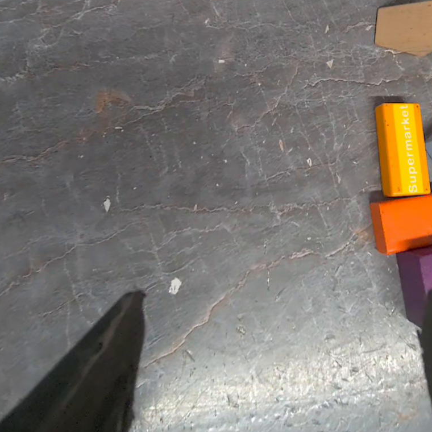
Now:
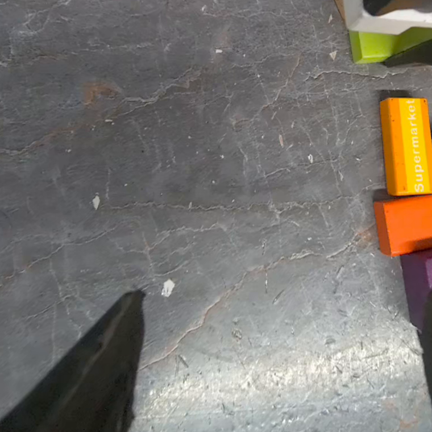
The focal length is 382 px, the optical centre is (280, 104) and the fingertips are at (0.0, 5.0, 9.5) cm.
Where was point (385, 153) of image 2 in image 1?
[380, 156]
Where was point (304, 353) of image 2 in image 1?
[305, 348]
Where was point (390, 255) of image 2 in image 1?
[387, 253]
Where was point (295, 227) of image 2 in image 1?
[296, 228]
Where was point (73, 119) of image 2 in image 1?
[85, 126]
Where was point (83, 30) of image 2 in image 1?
[94, 43]
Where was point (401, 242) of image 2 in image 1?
[396, 241]
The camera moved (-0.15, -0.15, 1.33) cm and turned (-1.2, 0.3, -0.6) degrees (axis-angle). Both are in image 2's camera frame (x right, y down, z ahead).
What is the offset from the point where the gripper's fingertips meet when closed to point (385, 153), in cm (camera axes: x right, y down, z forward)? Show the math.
Match in image 1: (380, 156)
Lens distortion: small
Without the rotation = (380, 156) rotated by (1.2, -0.3, 0.6) degrees = (377, 149)
Shift in x = 377 − 385 = -8 px, too small to triangulate
Estimated depth ≈ 24.9 cm
Right of the camera ≈ 6.8 cm
Down from the camera ≈ 3.0 cm
Offset = (right, down, depth) − fingertips = (6.8, 3.0, 24.9) − (0.0, 5.0, 9.5) = (6.8, -2.0, 15.4) cm
Would the fingertips close on that exact spot? no
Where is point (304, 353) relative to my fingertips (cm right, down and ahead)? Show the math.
Match in image 1: (305, 348)
Lens distortion: small
Without the rotation = (305, 348) rotated by (1.2, -0.3, 0.6) degrees = (300, 337)
Shift in y = 337 − 353 = -16 px
Pixels from centre = 337 − 104 = 233 px
Depth = (focal length × move down − pixels from centre × move ahead) / shift = (382 × (-0.15) − 233 × 1.33) / (-16) = (-57.3 − 309.89) / (-16) = -367.19 / (-16) = 22.9 cm
Right of the camera ≈ 1.4 cm
Down from the camera ≈ 14.0 cm
Offset = (right, down, depth) − fingertips = (1.4, 14.0, 22.9) − (0.0, 5.0, 9.5) = (1.4, 9.0, 13.4) cm
Would the fingertips close on that exact spot? no
